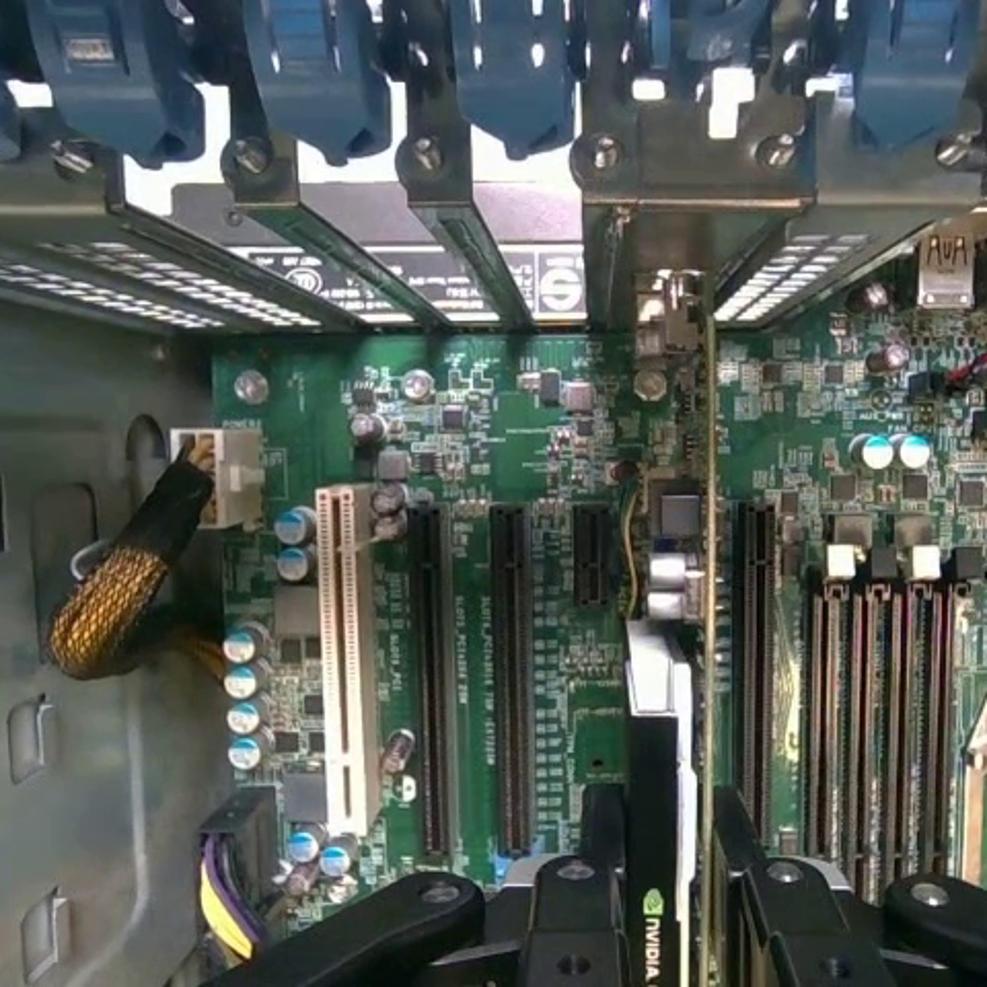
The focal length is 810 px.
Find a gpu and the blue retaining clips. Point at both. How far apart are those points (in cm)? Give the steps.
Gpu: at (671, 679), depth: about 14.1 cm
Blue retaining clips: at (513, 72), depth: about 8.1 cm
Offset in the image plane: about 7.7 cm
Depth offset = 14.1 - 8.1 = 6.0 cm
Straight-line distance = sqrt(offset in the image plane^2 + depth offset^2) = sqrt(7.7^2 + 6.0^2) = 9.8 cm
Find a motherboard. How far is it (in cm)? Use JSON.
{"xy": [543, 443], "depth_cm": 20.6}
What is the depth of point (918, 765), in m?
0.212
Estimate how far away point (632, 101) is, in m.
0.091
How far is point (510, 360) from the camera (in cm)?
20.4
